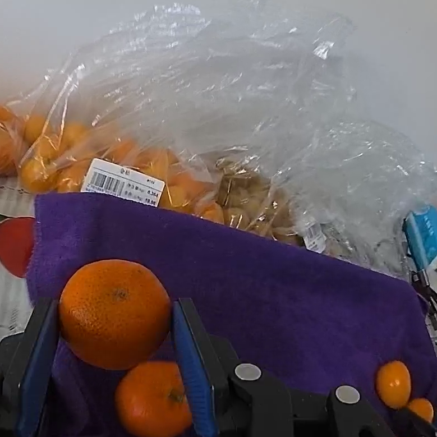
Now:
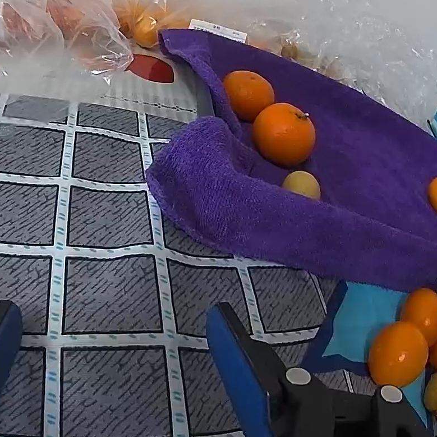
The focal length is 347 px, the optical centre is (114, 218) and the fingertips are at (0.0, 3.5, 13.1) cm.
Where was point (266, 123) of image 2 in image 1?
[127, 399]
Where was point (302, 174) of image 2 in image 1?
out of view
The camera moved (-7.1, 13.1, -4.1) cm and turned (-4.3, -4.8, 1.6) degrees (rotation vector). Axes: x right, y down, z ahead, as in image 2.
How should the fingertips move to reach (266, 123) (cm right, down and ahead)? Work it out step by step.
In image 1: (127, 399)
Lens distortion: too large to triangulate
Estimated depth ~ 19.0 cm
Right of the camera ~ 9.2 cm
Down from the camera ~ -5.7 cm
From the fingertips = (right, down, depth) - fingertips = (9.2, -5.7, 19.0) - (0.0, 3.5, 13.1) = (9.2, -9.2, 5.9) cm
Is that point where the fingertips would close? no
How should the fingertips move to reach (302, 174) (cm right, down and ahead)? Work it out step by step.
In image 1: out of view, so can't triangulate
Estimated depth ~ 16.7 cm
Right of the camera ~ 10.1 cm
Down from the camera ~ -2.4 cm
From the fingertips = (right, down, depth) - fingertips = (10.1, -2.4, 16.7) - (0.0, 3.5, 13.1) = (10.1, -5.9, 3.6) cm
Is that point where the fingertips would close? no
